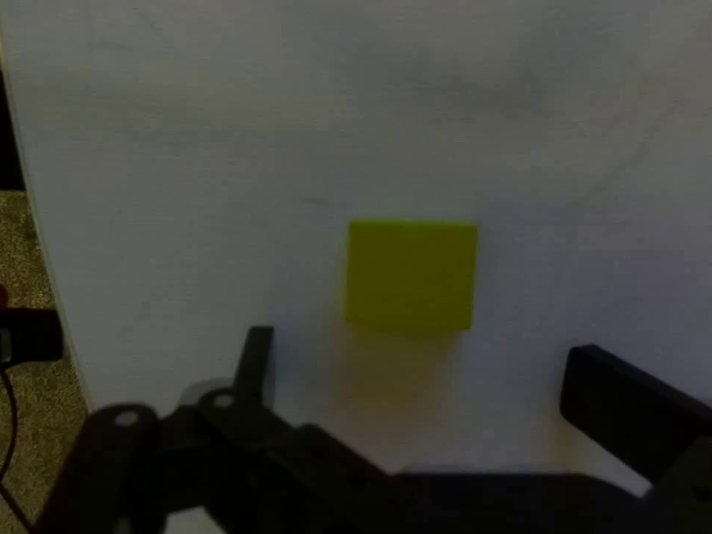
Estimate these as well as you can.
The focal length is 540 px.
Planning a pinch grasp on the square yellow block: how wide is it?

It measures about 3.2 cm.

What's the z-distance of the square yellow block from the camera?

Looks like 13.8 cm.

